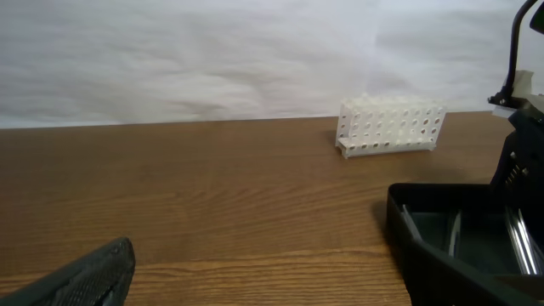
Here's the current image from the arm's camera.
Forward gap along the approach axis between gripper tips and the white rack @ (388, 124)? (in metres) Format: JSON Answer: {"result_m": 0.384}
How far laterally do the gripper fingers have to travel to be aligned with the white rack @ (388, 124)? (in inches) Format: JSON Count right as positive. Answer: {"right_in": 7.2}
